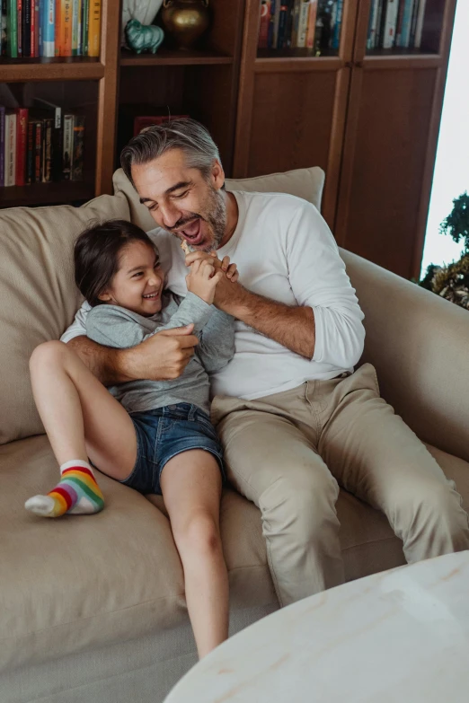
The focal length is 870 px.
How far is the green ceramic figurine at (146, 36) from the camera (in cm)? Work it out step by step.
Edge pixels: (124, 36), (164, 36)
True size ≈ 12.0 cm
Apparent size = 164 - 124 = 40 px
Depth = focal length × true size / apparent size = 870 × 12.0 / 40 = 261.0 cm
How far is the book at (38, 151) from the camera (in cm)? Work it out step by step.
Edge pixels: (38, 121), (37, 182)
True size ≈ 18.5 cm
Apparent size = √((38 - 37)² + (182 - 121)²) = 61 px
Depth = focal length × true size / apparent size = 870 × 18.5 / 61 = 263.9 cm
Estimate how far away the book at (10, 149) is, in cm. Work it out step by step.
Edge pixels: (10, 113), (9, 186)
True size ≈ 21.3 cm
Apparent size = √((10 - 9)² + (186 - 113)²) = 73 px
Depth = focal length × true size / apparent size = 870 × 21.3 / 73 = 253.8 cm
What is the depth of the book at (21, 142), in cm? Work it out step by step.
Edge pixels: (22, 108), (21, 186)
True size ≈ 23.1 cm
Apparent size = √((22 - 21)² + (186 - 108)²) = 78 px
Depth = focal length × true size / apparent size = 870 × 23.1 / 78 = 257.7 cm
